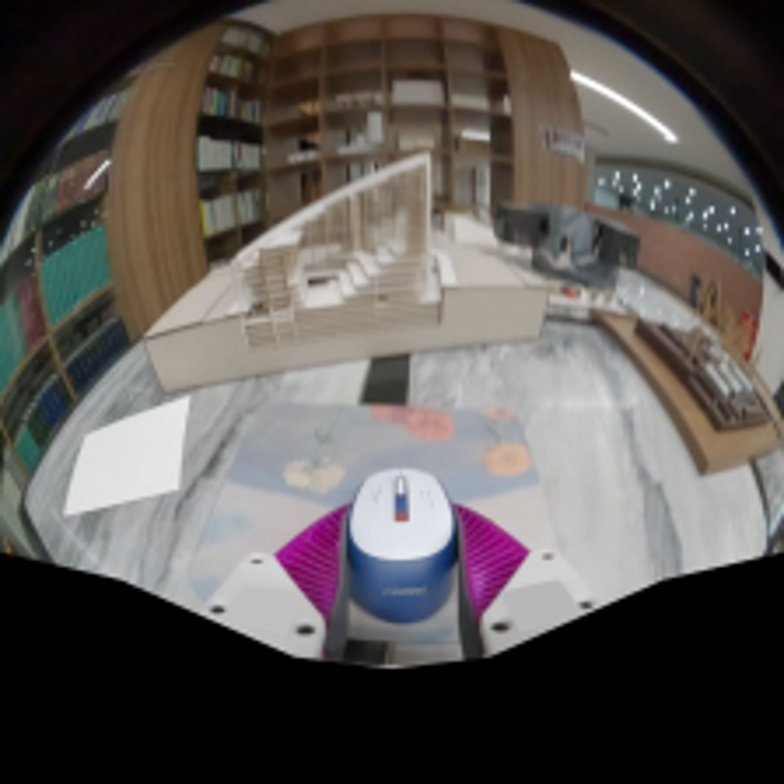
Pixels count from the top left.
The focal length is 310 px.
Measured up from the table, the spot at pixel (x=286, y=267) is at 13 centimetres.
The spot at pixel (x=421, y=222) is 16 centimetres above the table.
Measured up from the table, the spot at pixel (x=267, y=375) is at 0 centimetres.
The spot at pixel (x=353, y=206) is 18 centimetres above the table.
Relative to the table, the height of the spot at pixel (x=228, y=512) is 0 centimetres.
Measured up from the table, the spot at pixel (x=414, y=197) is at 19 centimetres.
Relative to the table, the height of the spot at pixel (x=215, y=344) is 5 centimetres.
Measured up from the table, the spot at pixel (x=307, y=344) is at 3 centimetres.
